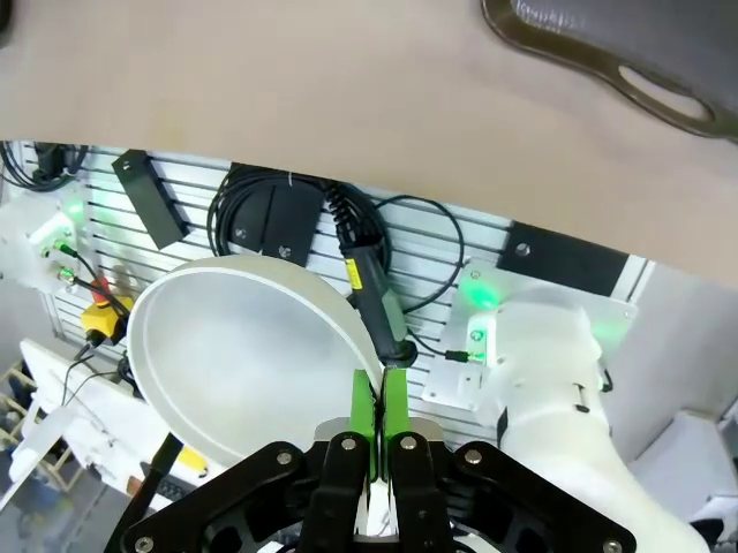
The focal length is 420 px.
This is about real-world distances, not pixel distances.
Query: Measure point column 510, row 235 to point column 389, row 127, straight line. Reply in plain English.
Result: Around 22.4cm, point to point.
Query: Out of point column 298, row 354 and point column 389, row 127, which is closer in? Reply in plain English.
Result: Point column 298, row 354 is nearer the lens.
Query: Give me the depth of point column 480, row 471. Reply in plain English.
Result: 9.5cm or so.
